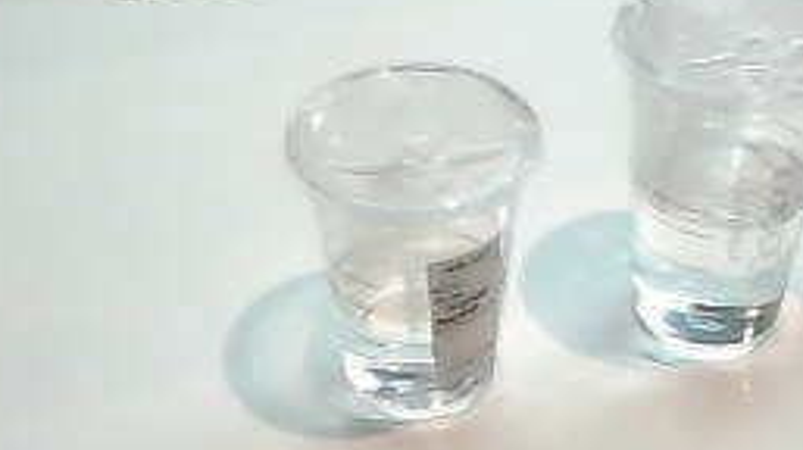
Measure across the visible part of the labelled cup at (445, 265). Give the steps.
Real size ≈ 14.0 cm
Endpoints: (394, 65), (479, 395)
Size in the image = sqrt((479 - 394)^2 + (395 - 65)^2) = 341 px
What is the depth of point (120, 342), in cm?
61.5
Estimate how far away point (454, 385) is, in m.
0.569
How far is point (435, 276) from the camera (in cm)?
52.5
